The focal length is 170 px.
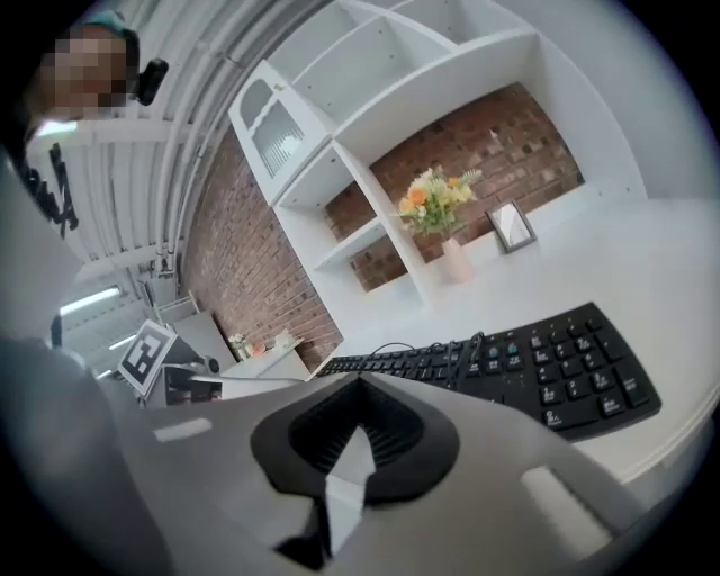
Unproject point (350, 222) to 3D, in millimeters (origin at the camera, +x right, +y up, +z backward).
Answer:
(-43, 294, -714)

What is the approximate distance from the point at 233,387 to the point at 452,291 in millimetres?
467

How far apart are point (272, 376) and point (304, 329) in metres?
0.352

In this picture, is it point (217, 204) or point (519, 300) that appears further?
point (217, 204)

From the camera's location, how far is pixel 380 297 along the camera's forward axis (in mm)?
663

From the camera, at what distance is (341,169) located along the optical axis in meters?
0.465

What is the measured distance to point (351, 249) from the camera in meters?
0.508

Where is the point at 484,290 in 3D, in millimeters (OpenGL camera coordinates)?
(267, -3, -320)

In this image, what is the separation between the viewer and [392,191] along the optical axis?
0.605 meters

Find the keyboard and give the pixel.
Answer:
(529, 363)

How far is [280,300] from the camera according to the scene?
1083mm

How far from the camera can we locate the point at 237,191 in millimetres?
973

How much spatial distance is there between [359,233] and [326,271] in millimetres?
198

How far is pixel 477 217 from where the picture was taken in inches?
20.17

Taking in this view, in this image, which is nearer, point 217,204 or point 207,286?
point 217,204

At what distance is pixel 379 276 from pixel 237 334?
5.308 feet

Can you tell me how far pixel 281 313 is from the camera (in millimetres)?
1117
